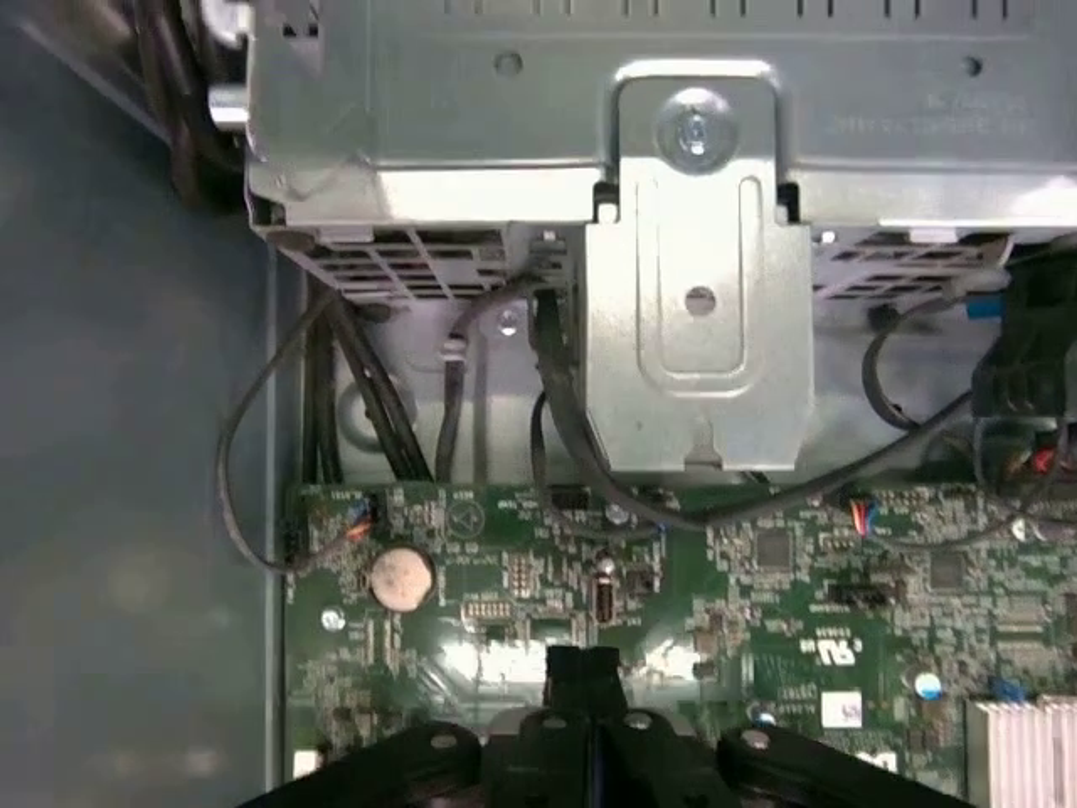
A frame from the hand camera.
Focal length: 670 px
What would the coordinates of the silver metal bracket be in the camera's reference frame (x right, y down, z forward), in millimeters?
(34, -28, 141)
